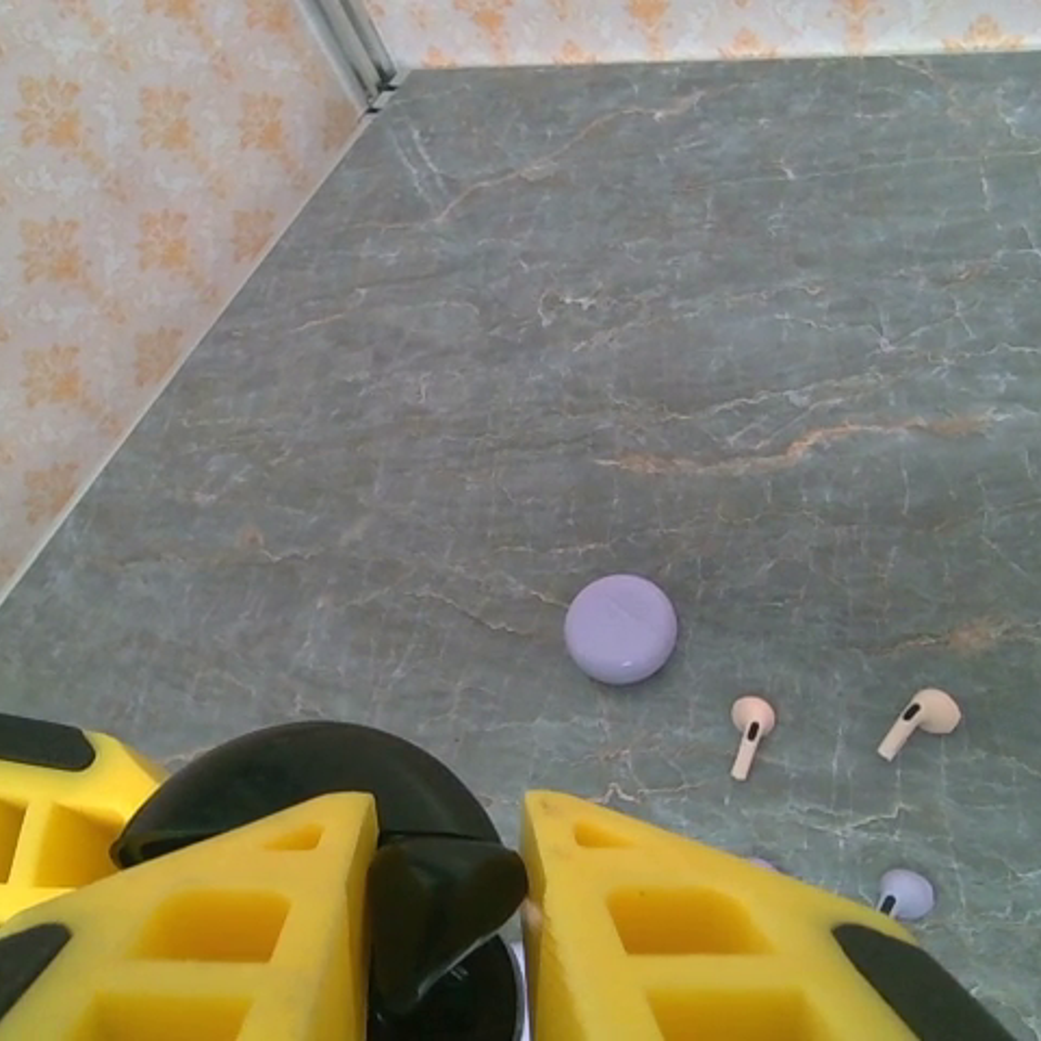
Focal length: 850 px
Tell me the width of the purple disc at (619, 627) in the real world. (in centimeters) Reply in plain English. The true width of the purple disc at (619, 627) is 4.8 cm.
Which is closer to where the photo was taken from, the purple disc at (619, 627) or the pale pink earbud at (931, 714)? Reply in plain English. Between the purple disc at (619, 627) and the pale pink earbud at (931, 714), the one more in the foreground is the pale pink earbud.
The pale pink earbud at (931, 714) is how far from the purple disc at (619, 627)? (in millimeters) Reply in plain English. distance from the purple disc at (619, 627) to the pale pink earbud at (931, 714) is roughly 121 mm
